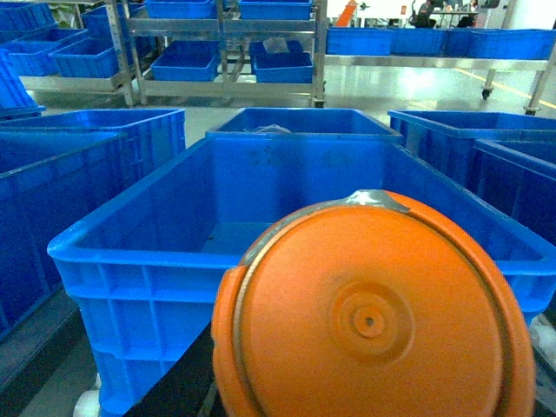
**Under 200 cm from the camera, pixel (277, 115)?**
Yep.

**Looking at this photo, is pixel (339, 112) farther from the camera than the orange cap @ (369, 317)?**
Yep.

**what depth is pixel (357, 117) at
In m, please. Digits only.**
0.969

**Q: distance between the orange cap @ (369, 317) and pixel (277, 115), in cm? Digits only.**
102.1

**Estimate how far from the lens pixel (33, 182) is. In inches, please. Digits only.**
15.8

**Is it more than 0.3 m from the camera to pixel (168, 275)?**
Nope.

